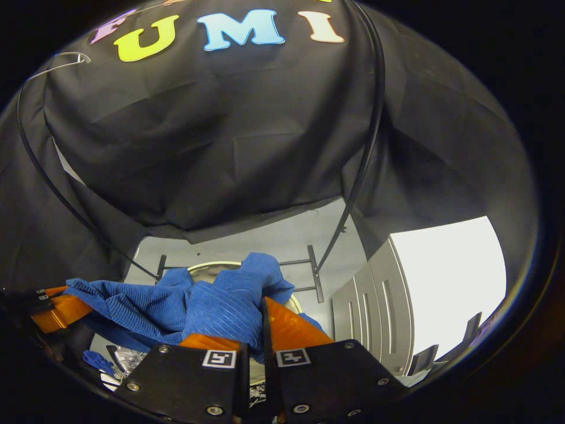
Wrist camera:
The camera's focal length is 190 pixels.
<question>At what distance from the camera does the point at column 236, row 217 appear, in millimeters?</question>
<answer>1100 millimeters</answer>
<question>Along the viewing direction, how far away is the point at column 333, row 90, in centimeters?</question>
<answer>68.1 centimeters</answer>
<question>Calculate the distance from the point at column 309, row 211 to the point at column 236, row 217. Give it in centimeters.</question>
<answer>46.8 centimeters</answer>
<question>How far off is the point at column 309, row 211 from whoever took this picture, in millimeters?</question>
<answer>1228 millimeters</answer>
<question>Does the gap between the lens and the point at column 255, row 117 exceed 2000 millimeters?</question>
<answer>no</answer>
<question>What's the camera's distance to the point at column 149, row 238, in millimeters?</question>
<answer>1028 millimeters</answer>
